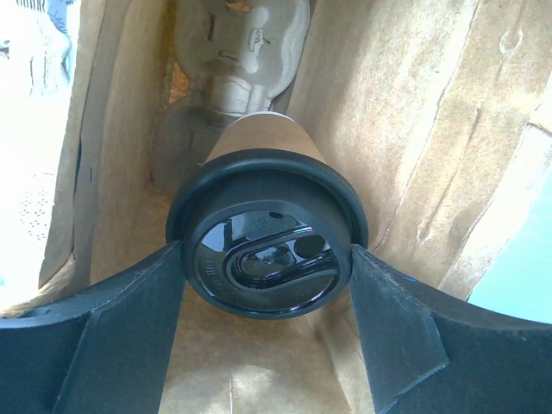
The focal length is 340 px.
Q: distance camera point 413,300
Roughly is fine.
A: 8 cm
Q: I need to know which is nearer the camera, point 291,139 or point 316,220.
A: Point 316,220
Q: Which is the far one, point 417,305 or point 284,235?
A: Point 284,235
Q: How far away from the viewer does point 331,273 sit? Roughly is fine.
A: 13 cm
Q: How far away from the viewer does point 174,238 sit? Roughly is fine.
A: 14 cm
Q: How far is point 413,300 from point 331,273? Roughly is fine.
A: 5 cm
Q: Point 417,305 to point 316,220, how far? Roughly is fine.
A: 5 cm
